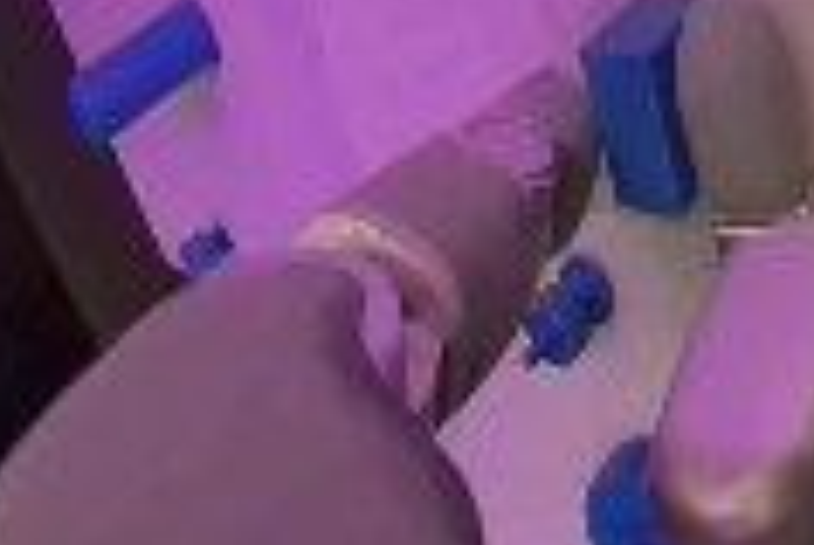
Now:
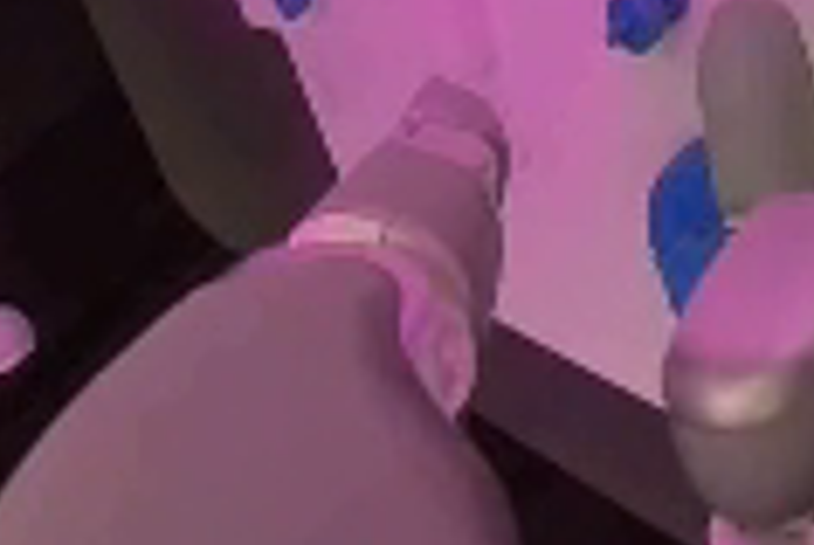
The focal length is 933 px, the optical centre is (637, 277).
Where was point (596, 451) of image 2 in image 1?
out of view
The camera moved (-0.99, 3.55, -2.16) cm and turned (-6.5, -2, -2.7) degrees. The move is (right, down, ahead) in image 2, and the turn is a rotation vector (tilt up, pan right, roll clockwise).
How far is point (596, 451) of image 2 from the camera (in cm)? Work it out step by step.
Same point in image 1: out of view, so can't triangulate
Depth by eye ≈ 39.2 cm
